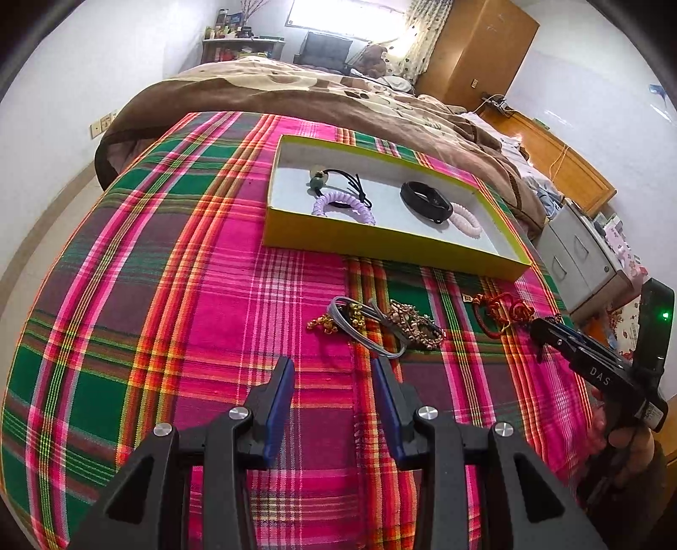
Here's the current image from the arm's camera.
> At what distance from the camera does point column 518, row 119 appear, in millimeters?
Around 1265 mm.
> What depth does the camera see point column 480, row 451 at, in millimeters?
Looks like 63 mm.
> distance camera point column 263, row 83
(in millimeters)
Maybe 623 mm.
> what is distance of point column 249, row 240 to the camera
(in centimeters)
It's about 18.1 cm away.
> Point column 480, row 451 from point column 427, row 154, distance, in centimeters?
approx 83.0 cm
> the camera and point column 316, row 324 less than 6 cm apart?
No
